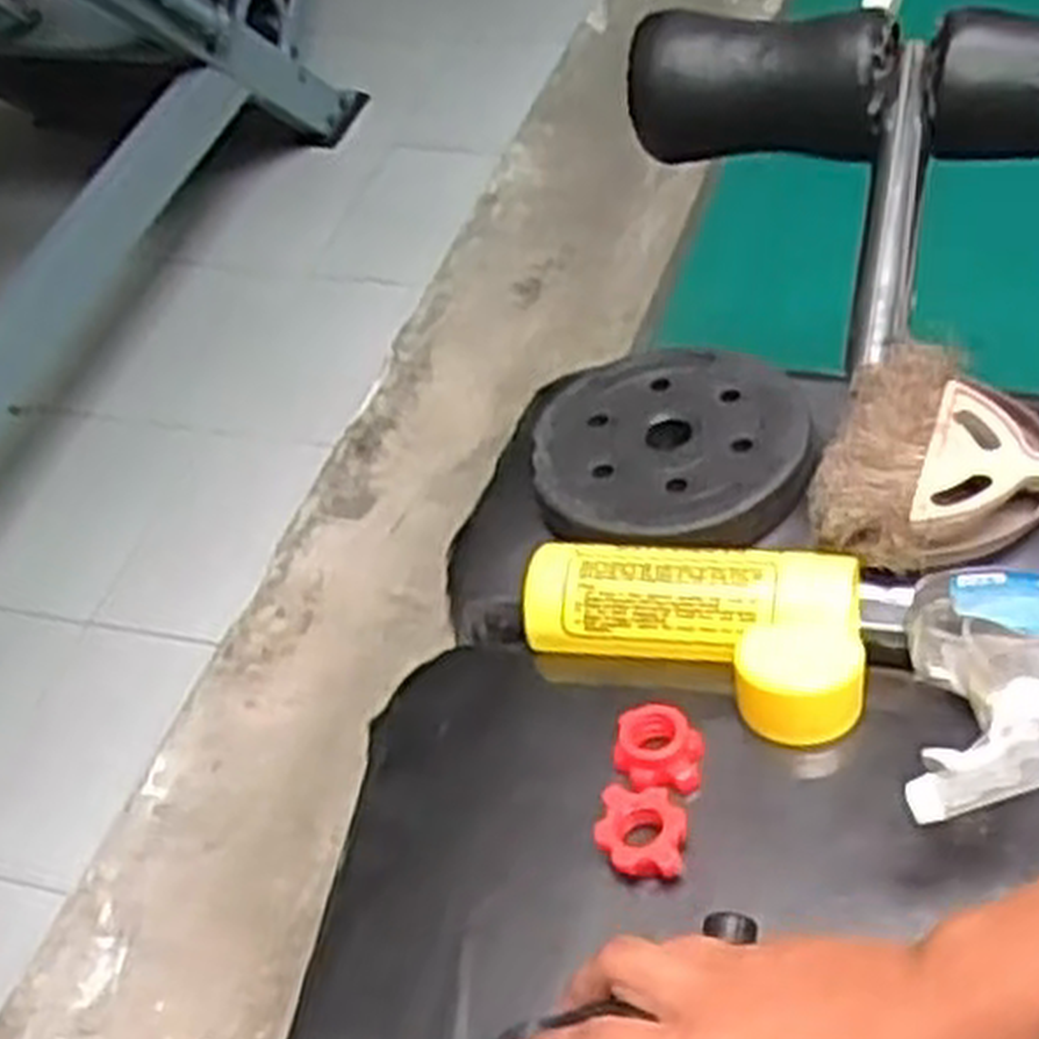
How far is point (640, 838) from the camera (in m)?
0.637
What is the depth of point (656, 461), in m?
0.828
